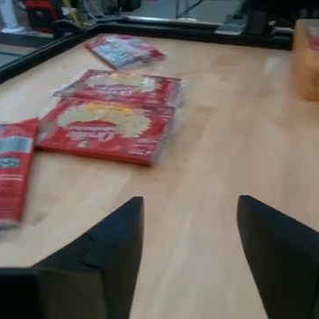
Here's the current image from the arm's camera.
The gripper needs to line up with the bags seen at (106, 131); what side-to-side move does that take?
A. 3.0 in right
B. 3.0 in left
B
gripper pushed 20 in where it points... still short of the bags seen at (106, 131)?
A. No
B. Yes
A
